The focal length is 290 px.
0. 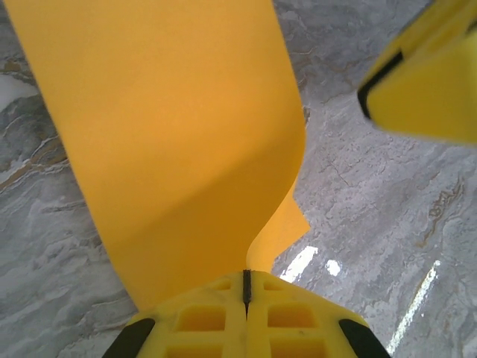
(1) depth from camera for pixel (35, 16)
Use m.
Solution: around 0.125 metres
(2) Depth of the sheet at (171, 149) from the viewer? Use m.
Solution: around 0.139 metres
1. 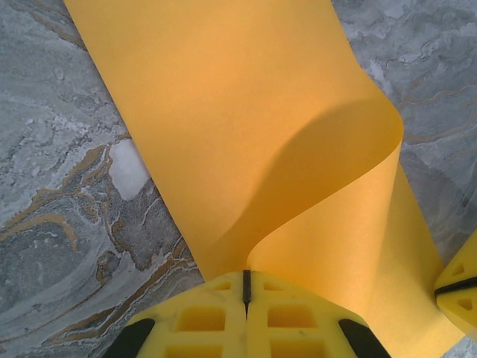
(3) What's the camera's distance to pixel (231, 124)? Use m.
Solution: around 0.104 metres
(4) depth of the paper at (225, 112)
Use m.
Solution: around 0.103 metres
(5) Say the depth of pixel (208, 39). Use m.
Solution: around 0.103 metres
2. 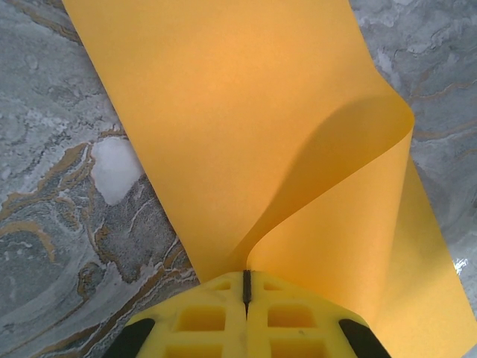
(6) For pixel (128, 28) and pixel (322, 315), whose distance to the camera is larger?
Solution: pixel (128, 28)
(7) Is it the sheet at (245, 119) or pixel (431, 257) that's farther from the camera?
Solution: pixel (431, 257)
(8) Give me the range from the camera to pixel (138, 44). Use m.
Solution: around 0.087 metres
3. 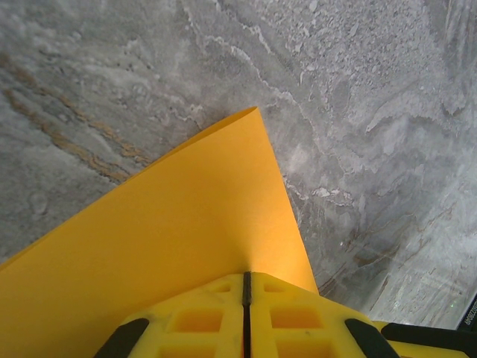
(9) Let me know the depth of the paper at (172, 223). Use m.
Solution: around 0.072 metres
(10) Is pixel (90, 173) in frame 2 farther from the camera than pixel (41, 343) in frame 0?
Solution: no
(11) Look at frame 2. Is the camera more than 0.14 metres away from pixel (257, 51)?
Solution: no
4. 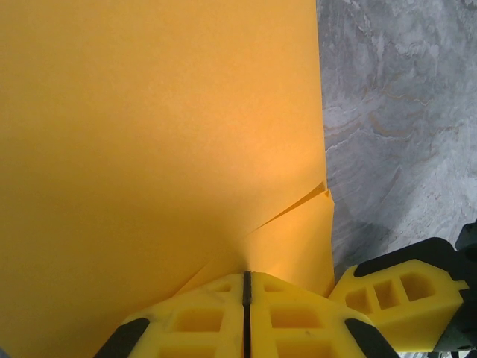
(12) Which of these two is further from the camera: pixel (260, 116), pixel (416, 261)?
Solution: pixel (416, 261)
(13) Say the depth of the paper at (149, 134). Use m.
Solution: around 0.063 metres
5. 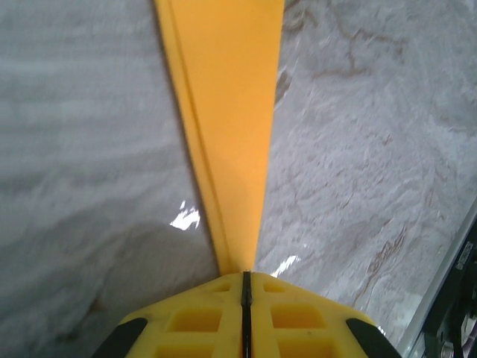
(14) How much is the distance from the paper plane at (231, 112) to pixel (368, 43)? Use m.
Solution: around 0.090 metres
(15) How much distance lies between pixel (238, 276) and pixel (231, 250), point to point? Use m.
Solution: around 0.009 metres
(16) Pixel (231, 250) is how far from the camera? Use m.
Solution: around 0.089 metres
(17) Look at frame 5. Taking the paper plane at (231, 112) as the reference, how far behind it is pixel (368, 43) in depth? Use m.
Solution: around 0.050 metres
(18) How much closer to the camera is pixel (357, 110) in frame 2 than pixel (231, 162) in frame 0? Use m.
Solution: 0.045 metres
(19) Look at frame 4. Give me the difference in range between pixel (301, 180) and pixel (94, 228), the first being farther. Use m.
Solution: around 0.041 metres
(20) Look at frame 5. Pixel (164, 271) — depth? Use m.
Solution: around 0.078 metres
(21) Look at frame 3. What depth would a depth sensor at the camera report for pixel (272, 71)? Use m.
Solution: around 0.083 metres
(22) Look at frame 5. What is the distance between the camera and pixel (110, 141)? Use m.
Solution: around 0.065 metres
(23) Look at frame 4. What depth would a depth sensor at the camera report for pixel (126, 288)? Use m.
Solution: around 0.068 metres
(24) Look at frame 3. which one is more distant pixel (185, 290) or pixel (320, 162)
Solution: pixel (320, 162)
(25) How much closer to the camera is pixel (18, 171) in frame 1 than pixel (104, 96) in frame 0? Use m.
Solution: 0.043 metres
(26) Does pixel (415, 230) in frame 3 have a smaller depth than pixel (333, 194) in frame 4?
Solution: no
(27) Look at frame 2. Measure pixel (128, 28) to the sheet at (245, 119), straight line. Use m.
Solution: around 0.044 metres
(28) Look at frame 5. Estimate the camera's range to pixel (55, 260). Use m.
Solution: around 0.061 metres
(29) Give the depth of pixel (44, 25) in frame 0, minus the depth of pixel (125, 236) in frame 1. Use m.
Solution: 0.030 metres
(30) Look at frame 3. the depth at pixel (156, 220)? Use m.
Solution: around 0.069 metres
